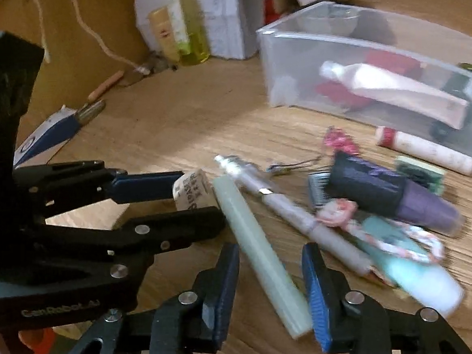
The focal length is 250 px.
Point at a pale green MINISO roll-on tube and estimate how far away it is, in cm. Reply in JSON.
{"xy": [289, 303], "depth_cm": 10.5}
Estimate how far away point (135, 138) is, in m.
0.233
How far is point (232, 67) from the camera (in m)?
0.310
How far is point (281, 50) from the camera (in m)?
0.180
